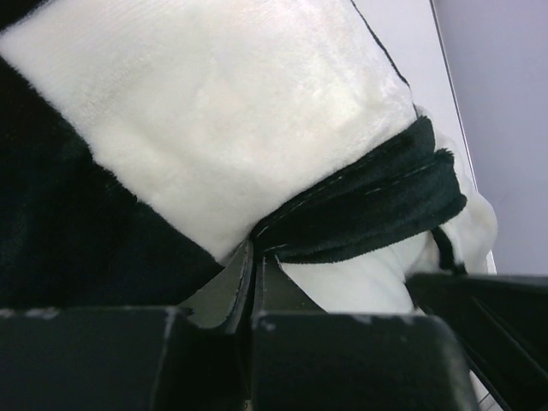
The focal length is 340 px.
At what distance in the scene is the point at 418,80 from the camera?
51.6 centimetres

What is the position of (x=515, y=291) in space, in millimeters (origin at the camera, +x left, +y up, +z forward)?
(-114, -38, 156)

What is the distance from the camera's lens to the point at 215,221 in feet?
0.455

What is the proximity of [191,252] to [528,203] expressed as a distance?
0.630 metres

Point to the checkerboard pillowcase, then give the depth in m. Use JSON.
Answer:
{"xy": [214, 111], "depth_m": 0.132}

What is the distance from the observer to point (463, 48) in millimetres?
602

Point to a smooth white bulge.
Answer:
(364, 287)

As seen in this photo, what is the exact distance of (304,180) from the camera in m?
0.138

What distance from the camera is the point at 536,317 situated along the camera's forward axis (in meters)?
0.149

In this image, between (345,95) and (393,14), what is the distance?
18.36 inches

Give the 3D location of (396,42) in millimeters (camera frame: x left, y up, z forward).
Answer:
(-187, 251, 501)

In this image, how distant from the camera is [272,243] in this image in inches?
5.39

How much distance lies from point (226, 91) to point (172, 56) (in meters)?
0.023

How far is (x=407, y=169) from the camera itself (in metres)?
0.158

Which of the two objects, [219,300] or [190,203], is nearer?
[219,300]

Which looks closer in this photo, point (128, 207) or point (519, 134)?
point (128, 207)

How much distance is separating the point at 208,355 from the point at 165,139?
10.1 centimetres

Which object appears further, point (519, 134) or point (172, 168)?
point (519, 134)

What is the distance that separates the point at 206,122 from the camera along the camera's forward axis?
0.131 meters
